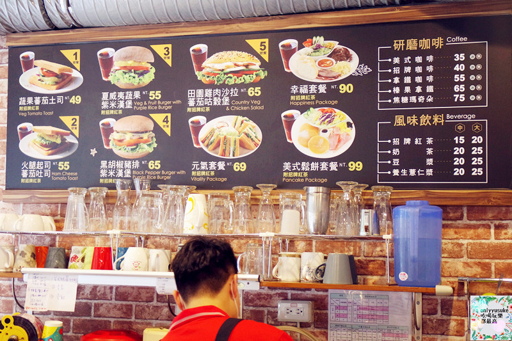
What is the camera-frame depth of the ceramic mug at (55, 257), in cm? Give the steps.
Edge pixels: (45, 260), (66, 260)
Physical size parallel to the image plane ≈ 7.7 cm
Size in the image = 66 - 45 = 21 px
Focal length ≈ 770 px
Depth = focal length × physical size / size in the image = 770 × 7.7 / 21 = 282.3 cm
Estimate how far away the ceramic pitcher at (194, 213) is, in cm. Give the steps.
Edge pixels: (196, 193), (195, 234)
Physical size parallel to the image plane ≈ 14.5 cm
Size in the image = √((196 - 195)² + (234 - 193)²) = 41 px
Depth = focal length × physical size / size in the image = 770 × 14.5 / 41 = 272.3 cm
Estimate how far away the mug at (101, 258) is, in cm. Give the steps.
Edge pixels: (101, 246), (101, 269)
Physical size parallel to the image plane ≈ 8.5 cm
Size in the image = 269 - 246 = 23 px
Depth = focal length × physical size / size in the image = 770 × 8.5 / 23 = 284.6 cm
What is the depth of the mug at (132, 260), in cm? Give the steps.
Edge pixels: (120, 264), (148, 264)
Physical size parallel to the image plane ≈ 10.0 cm
Size in the image = 148 - 120 = 28 px
Depth = focal length × physical size / size in the image = 770 × 10.0 / 28 = 275.0 cm
